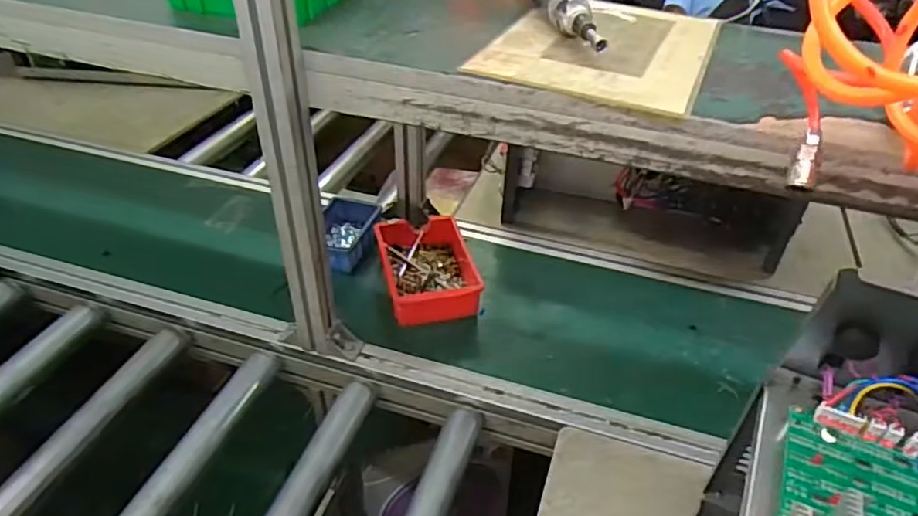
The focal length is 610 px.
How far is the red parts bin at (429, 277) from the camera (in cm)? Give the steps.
Edges: (429, 217), (452, 321)
Physical size ≈ 16.3 cm
Size in pixels = √((452 − 429)² + (321 − 217)²) = 107 px
Distance from the camera = focal length × physical size / size in pixels = 610 × 16.3 / 107 = 92.9 cm
